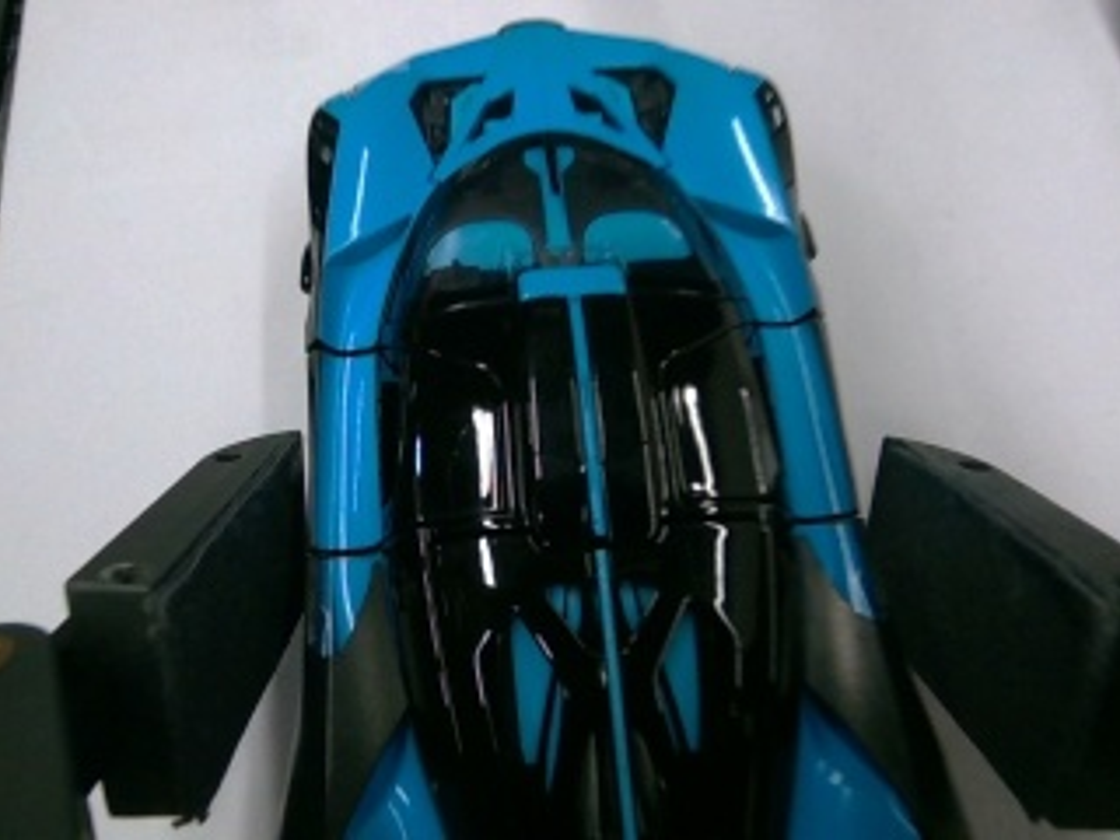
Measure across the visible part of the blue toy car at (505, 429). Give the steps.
Actual size: about 5.4 cm
Opposite edges: (315, 428), (837, 431)
Apparent size = sqrt((837 - 315)^2 + (431 - 428)^2) = 522 px
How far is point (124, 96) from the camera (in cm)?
14.1
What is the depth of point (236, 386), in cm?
11.9
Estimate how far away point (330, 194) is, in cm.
8.9
